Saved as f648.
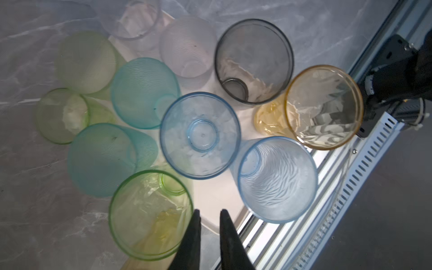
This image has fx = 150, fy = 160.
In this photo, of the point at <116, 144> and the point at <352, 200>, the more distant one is the point at <352, 200>.
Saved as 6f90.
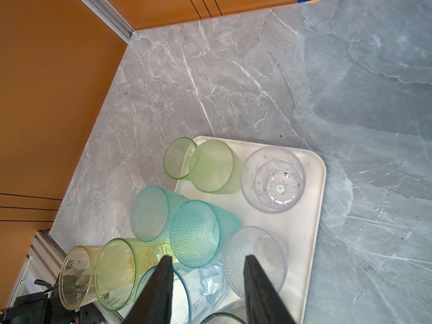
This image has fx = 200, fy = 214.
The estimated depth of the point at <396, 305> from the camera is 25.2 cm.
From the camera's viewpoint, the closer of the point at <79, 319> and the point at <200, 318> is the point at <200, 318>.
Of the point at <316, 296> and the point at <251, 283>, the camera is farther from the point at <316, 296>.
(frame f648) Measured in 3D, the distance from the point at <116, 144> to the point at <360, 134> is 42.1 cm.
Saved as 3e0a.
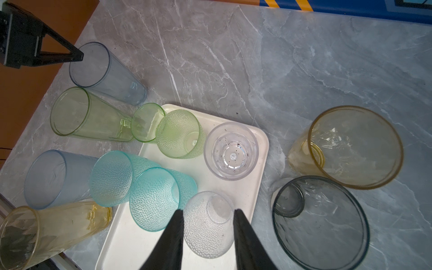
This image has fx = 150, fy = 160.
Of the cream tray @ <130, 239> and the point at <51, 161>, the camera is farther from the cream tray @ <130, 239>.
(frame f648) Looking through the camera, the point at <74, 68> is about 19.2 cm away.
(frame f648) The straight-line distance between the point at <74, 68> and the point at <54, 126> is 8.7 cm.
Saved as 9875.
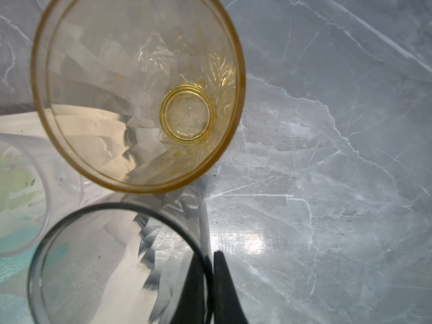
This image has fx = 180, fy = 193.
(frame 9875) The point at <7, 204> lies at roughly 15.6 cm from the camera.
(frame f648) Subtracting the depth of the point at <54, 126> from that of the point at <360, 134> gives 8.2 cm.
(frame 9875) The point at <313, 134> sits 21.2 cm from the camera.
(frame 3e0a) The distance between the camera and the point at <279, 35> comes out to 36.4 cm.
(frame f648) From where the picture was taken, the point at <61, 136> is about 21.2 cm away.
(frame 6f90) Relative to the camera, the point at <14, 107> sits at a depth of 52.7 cm.
